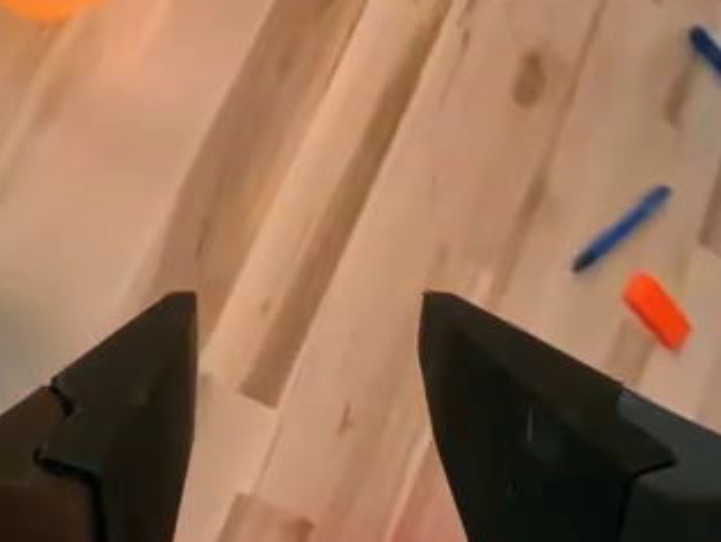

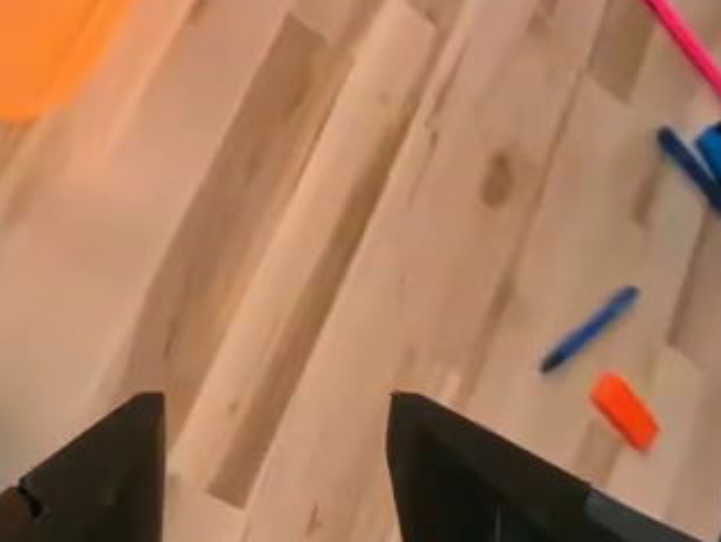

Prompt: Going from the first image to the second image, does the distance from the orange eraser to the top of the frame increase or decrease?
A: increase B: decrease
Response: A: increase

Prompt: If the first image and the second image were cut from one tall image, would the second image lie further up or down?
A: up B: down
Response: A: up

